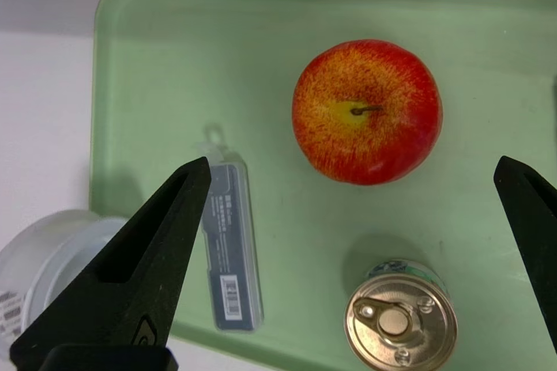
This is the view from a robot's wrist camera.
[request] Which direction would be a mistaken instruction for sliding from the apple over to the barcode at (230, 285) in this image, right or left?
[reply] Right.
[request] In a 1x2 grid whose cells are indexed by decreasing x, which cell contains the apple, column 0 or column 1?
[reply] Column 0.
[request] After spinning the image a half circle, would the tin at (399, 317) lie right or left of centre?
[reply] Left.
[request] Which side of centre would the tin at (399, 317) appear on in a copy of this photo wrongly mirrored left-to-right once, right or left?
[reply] Left.
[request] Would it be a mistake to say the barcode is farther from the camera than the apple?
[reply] No.
